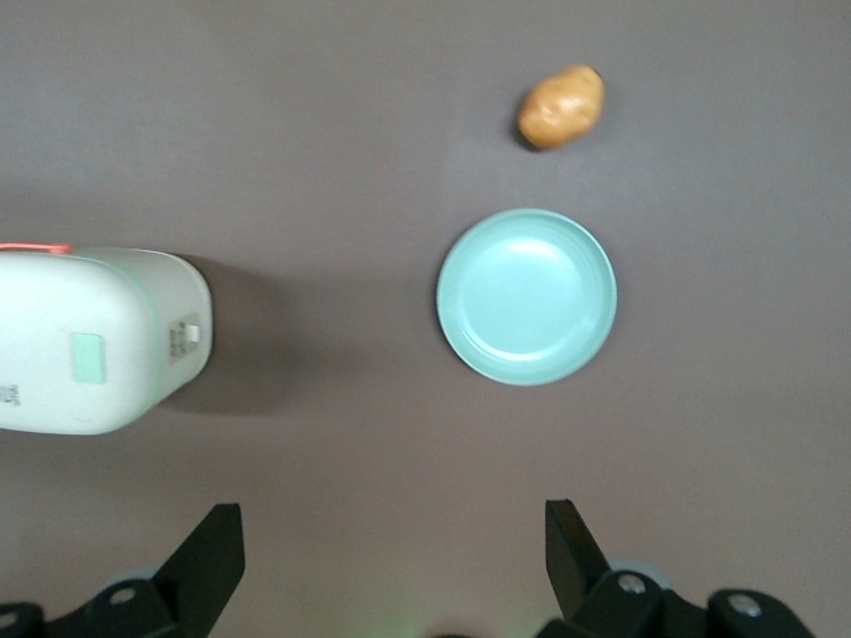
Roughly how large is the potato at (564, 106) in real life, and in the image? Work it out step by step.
Actual size ≈ 9.0 cm
Opposite edges: (519, 129), (603, 87)
Apparent size = sqrt((603 - 519)^2 + (129 - 87)^2) = 94 px
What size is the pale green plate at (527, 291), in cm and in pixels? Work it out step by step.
Actual size ≈ 20.0 cm
Opposite edges: (438, 297), (616, 297)
Apparent size = 616 - 438 = 178 px
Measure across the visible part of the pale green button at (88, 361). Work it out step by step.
Actual size ≈ 4.2 cm
Opposite edges: (88, 334), (88, 382)
Apparent size = 382 - 334 = 48 px
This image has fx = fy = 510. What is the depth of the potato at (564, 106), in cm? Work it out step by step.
Distance from the camera = focal length * actual size / apparent size = 510 * 9.0 / 94 = 48.8 cm
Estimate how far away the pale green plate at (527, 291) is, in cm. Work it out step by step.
Distance from the camera = focal length * actual size / apparent size = 510 * 20.0 / 178 = 57.3 cm
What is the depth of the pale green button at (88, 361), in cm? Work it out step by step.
Distance from the camera = focal length * actual size / apparent size = 510 * 4.2 / 48 = 44.6 cm
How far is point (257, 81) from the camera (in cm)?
56.0
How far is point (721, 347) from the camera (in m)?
0.60
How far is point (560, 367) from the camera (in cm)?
59.6
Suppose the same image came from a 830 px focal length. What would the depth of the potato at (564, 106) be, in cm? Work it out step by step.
Distance from the camera = focal length * actual size / apparent size = 830 * 9.0 / 94 = 79.5 cm
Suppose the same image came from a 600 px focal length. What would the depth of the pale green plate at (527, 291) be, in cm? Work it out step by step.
Distance from the camera = focal length * actual size / apparent size = 600 * 20.0 / 178 = 67.4 cm
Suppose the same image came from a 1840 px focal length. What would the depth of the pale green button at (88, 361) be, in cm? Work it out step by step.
Distance from the camera = focal length * actual size / apparent size = 1840 * 4.2 / 48 = 161.0 cm
